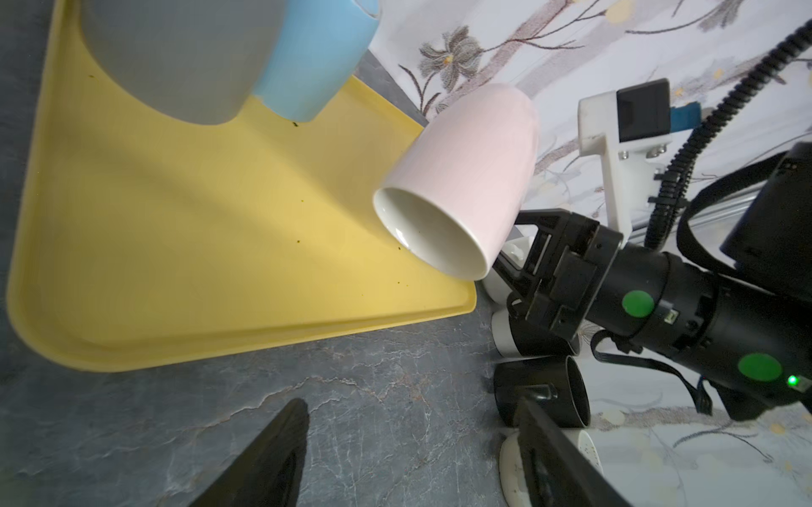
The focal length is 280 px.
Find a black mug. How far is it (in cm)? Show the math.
Pixel: (545, 379)
Endpoints: (494, 393), (586, 391)
Apparent size = sqrt((586 - 494)^2 + (393 - 391)^2) = 92 px
True size: about 12.5 cm
Depth = focal length * true size / apparent size = 280 * 12.5 / 92 = 38.0 cm
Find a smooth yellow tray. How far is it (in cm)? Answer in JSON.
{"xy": [204, 241], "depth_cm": 16.7}
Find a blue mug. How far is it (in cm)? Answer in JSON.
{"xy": [328, 28], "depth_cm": 19.3}
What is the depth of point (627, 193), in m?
0.175
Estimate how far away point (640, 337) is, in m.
0.171
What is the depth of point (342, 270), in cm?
24.2
